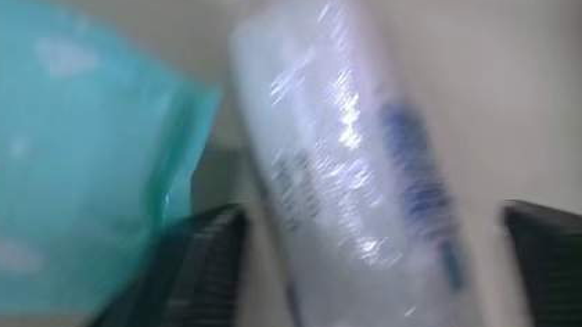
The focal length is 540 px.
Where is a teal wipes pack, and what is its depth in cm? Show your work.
Pixel: (36, 143)
Opposite edges: (45, 0), (45, 312)
Apparent size = 312 - 0 = 312 px
Real size ≈ 5.1 cm
Distance from the camera = focal length * real size / apparent size = 540 * 5.1 / 312 = 8.8 cm
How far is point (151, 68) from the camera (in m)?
0.09
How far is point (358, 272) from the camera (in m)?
0.09
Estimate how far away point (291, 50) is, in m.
0.10
